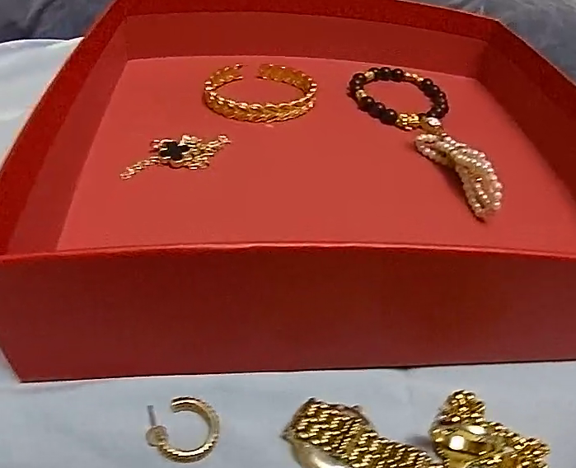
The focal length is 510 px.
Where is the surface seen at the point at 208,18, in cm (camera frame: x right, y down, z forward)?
(-4.9, -13.7, 29.6)

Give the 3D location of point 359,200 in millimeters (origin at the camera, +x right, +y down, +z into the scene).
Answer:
(29, -14, 210)

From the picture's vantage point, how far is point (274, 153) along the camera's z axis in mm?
230

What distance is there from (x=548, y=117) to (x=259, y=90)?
160 millimetres

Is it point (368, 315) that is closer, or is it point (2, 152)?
point (368, 315)

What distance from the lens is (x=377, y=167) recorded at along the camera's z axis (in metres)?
0.230

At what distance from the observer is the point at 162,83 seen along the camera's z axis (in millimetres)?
279

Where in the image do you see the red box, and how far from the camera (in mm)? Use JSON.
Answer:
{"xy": [344, 311], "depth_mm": 126}

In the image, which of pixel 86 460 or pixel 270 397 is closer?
pixel 86 460

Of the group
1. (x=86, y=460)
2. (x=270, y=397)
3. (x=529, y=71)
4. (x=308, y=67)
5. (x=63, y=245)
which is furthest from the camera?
(x=308, y=67)

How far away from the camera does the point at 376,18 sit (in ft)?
1.002

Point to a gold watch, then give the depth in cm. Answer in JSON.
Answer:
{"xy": [385, 467], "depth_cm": 11.9}

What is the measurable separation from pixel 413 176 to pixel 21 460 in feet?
0.628

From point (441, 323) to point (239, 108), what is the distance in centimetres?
15.8

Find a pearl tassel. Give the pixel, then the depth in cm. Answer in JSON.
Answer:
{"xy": [471, 175], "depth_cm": 21.6}

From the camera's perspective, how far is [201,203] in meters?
0.198

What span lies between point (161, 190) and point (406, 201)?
0.101 m

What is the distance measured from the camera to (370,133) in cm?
25.3

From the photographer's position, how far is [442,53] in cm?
32.2

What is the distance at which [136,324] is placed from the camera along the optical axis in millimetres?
121
